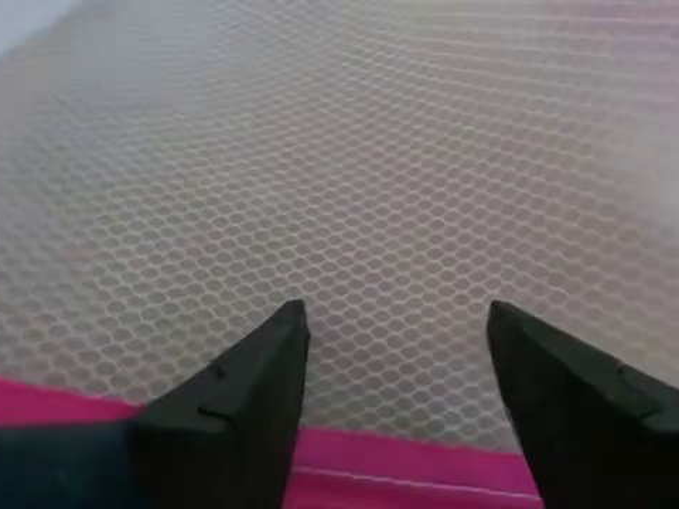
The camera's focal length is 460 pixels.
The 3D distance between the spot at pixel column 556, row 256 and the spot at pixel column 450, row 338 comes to 0.042 meters.
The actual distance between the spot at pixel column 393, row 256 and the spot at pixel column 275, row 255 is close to 0.035 meters.
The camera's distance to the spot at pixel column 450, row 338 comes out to 0.122 meters.
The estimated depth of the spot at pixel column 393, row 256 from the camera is 0.135 meters.
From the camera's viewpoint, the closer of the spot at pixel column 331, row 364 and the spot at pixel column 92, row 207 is the spot at pixel column 331, row 364.
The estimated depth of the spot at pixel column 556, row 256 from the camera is 0.133 meters.
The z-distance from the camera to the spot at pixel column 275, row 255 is 0.135 meters.
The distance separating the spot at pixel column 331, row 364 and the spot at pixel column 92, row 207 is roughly 0.089 meters.
